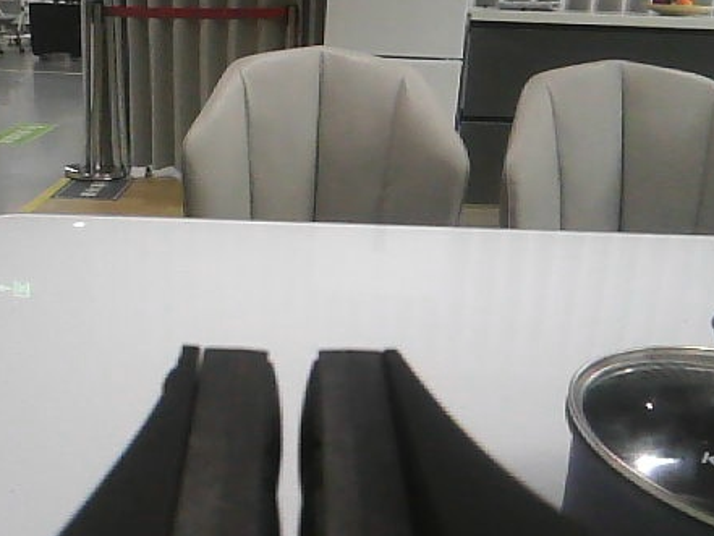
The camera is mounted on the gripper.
Input: Please report the distance between the lens and pixel (255, 193).
Output: 128 centimetres.
Input: how far away is pixel (384, 122) from the camera in this shot
Output: 130 centimetres.
Input: Determine whether pixel (460, 203) or pixel (198, 332) is closer to the camera.
Output: Pixel (198, 332).
Input: If I'm looking through this camera, how far away is pixel (70, 313)?
Output: 65 centimetres.
Input: What distance separates pixel (418, 140) from the camera?
Output: 127 centimetres.
Input: Tell me the distance from the viewpoint to pixel (459, 308).
Output: 72 centimetres.
